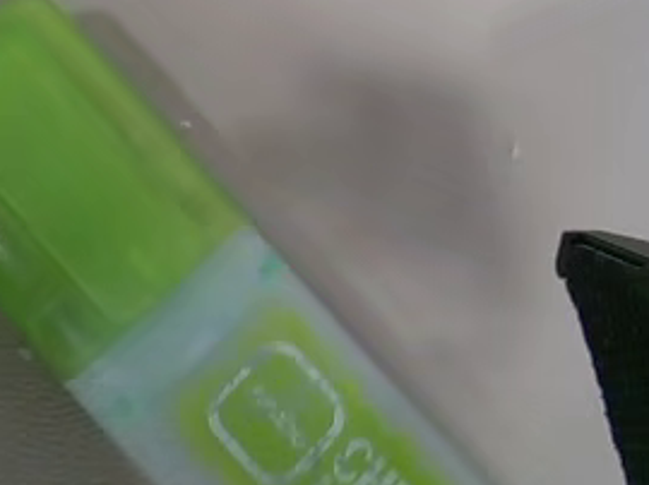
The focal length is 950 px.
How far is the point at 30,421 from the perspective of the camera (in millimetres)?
100

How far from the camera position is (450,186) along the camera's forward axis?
0.395 ft

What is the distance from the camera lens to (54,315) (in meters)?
0.087

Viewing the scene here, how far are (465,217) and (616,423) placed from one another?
0.107 feet

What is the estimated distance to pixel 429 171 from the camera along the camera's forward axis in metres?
0.119

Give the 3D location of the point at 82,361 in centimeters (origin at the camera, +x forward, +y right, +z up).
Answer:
(8.8, -2.3, -1.1)

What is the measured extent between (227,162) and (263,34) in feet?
0.054

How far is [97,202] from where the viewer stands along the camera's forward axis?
0.089m

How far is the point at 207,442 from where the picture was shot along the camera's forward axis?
9.1 cm

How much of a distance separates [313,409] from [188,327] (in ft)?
0.048

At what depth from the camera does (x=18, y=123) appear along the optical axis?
0.286 ft

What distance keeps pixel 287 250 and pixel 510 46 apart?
0.041 metres

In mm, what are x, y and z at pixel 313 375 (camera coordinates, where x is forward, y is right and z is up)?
(95, -1, -13)

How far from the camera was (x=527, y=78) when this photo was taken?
0.126 meters

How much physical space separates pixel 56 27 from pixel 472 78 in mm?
56

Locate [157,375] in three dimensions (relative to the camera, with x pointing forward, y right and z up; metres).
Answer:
(0.090, -0.016, -0.013)

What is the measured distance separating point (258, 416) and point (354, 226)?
3.1 centimetres

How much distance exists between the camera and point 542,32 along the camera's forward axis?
128 millimetres
